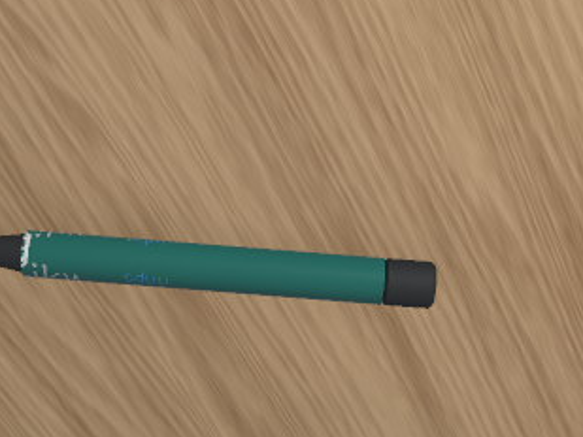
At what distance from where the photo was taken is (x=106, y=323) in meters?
0.298

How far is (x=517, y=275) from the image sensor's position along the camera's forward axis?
287mm

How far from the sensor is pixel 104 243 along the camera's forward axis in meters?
0.276

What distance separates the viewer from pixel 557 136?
0.875ft

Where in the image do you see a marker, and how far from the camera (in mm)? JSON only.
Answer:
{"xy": [204, 266], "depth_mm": 275}

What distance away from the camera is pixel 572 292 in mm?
289

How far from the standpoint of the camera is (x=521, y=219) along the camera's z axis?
10.96 inches

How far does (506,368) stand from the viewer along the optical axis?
0.302 m

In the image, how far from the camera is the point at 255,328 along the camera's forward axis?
0.298m
